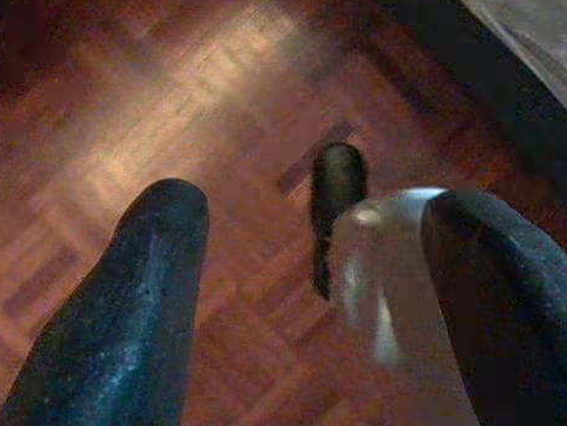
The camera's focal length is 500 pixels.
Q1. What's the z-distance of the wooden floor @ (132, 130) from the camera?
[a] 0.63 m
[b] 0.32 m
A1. [a]

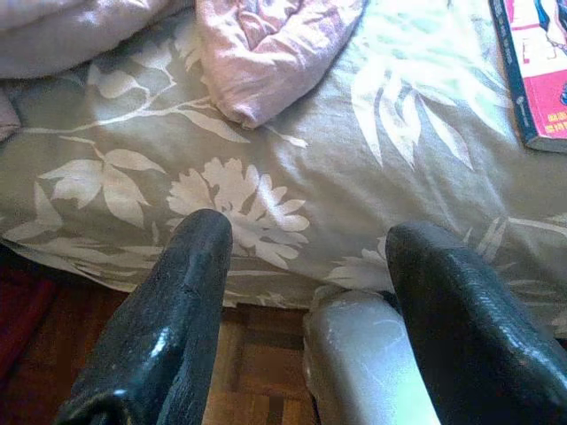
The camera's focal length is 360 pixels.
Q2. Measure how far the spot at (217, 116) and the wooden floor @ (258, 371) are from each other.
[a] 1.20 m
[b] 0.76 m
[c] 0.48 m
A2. [c]

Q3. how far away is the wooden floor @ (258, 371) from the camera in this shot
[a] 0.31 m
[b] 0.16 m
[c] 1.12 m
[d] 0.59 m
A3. [d]

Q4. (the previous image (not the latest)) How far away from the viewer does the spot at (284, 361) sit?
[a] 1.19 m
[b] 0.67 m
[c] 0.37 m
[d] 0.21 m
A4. [b]

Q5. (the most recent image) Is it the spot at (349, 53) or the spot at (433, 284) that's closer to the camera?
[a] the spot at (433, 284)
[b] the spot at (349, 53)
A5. [a]

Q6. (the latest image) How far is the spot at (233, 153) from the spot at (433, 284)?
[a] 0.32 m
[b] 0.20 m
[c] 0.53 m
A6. [b]

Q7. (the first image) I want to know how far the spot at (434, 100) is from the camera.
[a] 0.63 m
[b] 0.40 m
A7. [a]

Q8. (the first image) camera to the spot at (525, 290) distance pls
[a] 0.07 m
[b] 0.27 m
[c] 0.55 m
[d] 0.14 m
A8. [a]

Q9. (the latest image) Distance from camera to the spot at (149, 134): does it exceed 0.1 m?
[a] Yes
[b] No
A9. [a]

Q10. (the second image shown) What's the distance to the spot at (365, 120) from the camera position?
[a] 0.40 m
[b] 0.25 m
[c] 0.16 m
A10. [b]

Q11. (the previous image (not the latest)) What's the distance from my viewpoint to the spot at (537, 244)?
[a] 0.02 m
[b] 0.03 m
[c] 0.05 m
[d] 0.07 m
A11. [d]

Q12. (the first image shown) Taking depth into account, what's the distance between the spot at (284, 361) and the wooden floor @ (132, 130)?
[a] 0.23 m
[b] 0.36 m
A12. [b]

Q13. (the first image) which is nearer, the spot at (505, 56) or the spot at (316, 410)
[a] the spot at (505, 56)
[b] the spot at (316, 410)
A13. [a]

